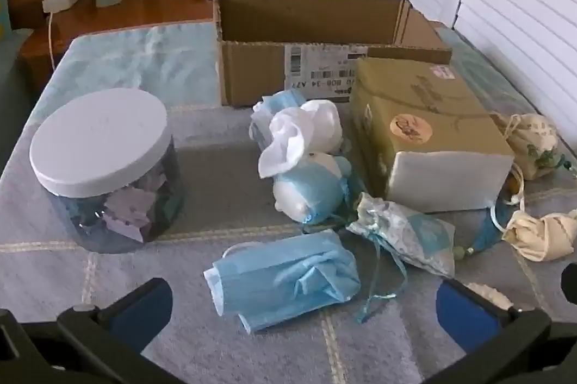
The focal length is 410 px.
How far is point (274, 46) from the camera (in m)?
0.330
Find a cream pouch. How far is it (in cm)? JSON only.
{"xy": [546, 238], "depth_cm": 24.9}
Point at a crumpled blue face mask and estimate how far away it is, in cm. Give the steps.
Pixel: (285, 278)
Edge pixels: (212, 300), (352, 252)
Size in the image = √((352 − 212)² + (300 − 252)²) = 148 px
Physical size ≈ 8.3 cm
Depth = focal length × physical size ÷ size in the image = 410 × 8.3 ÷ 148 = 23.0 cm
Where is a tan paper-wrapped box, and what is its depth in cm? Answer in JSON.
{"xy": [429, 137], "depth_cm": 26.3}
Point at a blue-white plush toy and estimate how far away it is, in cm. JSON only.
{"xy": [310, 186], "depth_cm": 25.4}
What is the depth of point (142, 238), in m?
0.254
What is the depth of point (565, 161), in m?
0.321
